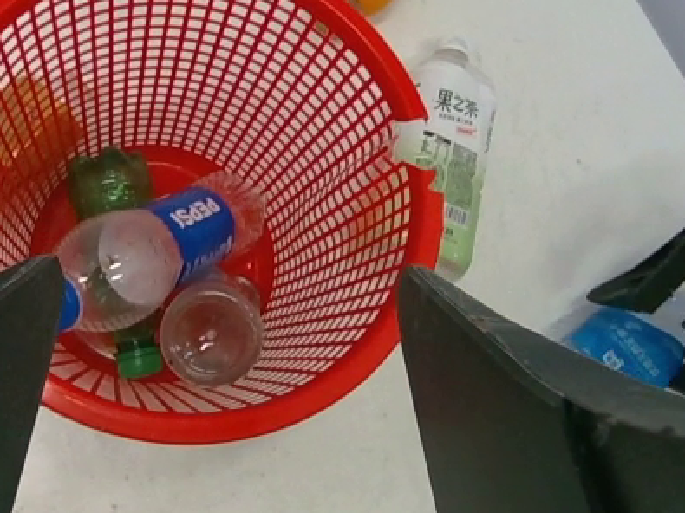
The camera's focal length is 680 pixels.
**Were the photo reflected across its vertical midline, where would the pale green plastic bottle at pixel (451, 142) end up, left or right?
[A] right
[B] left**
B

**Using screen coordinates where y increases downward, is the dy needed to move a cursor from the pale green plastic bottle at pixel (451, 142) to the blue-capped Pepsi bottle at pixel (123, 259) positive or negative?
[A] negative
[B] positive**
B

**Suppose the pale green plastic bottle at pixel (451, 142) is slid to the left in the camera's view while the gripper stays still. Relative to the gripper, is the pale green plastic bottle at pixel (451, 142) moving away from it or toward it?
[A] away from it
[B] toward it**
B

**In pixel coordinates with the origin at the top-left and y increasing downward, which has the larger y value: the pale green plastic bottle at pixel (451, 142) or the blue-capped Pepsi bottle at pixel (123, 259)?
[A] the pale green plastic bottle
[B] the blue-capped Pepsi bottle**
B

